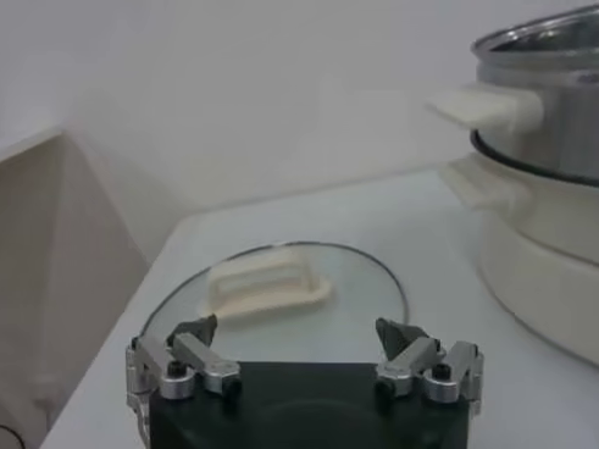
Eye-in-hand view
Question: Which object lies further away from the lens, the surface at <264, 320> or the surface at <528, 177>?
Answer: The surface at <264, 320> lies farther out.

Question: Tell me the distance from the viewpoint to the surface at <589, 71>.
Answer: Looks like 21.0 centimetres.

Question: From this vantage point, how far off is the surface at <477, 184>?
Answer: Looks like 29.5 centimetres.

